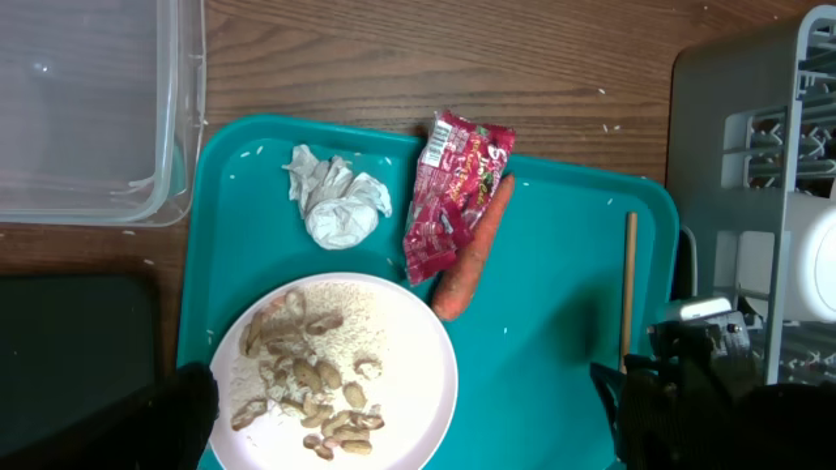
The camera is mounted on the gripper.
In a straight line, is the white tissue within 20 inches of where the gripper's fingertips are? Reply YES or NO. YES
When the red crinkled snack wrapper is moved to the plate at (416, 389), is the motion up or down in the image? down
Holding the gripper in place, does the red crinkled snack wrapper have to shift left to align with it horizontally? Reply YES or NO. YES
